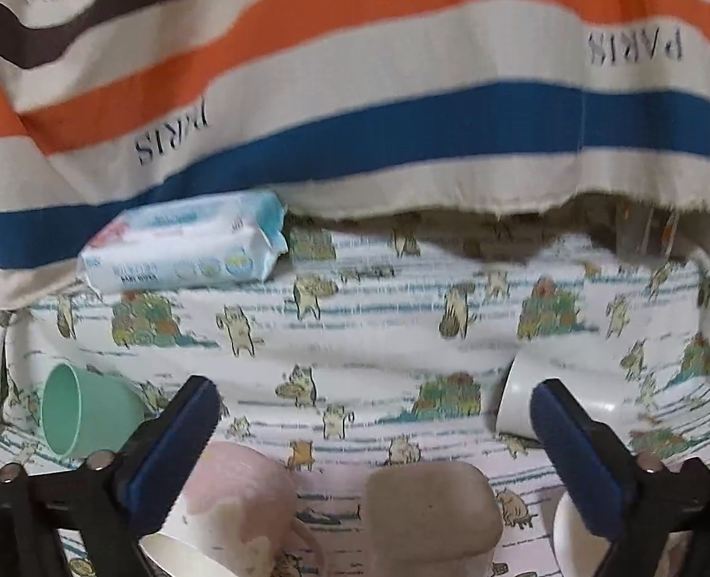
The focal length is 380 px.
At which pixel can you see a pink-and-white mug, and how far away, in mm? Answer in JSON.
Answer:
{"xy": [231, 518], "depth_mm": 176}

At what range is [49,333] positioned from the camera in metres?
0.318

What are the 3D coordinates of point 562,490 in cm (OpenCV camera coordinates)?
(17.4, 17.6, 25.5)

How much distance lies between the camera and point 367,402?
370 millimetres

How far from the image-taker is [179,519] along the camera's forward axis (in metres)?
0.163

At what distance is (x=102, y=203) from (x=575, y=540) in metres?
0.564

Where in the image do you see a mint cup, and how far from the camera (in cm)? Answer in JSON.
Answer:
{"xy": [84, 407], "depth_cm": 25.7}

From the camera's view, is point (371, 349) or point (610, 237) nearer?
point (371, 349)

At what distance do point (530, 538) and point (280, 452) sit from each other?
22.8 cm

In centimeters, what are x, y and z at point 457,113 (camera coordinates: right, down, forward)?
(8.9, -15.3, 29.9)

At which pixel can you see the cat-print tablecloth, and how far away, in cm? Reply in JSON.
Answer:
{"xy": [374, 327], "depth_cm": 33.7}

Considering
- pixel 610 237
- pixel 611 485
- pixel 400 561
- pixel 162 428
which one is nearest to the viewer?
pixel 611 485

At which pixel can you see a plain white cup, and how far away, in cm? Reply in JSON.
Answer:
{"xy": [521, 396], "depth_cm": 30.0}

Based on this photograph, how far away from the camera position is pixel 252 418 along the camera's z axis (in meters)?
0.370

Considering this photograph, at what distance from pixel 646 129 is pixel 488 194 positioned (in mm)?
201

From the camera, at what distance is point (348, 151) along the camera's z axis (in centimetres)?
34.3

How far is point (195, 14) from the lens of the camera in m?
0.304

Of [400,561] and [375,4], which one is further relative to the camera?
[375,4]

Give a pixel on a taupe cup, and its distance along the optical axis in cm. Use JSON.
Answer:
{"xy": [430, 526], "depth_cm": 14.6}

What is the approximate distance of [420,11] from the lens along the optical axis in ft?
0.885

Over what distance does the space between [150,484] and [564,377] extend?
1.070ft

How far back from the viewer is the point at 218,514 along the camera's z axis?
0.574 feet
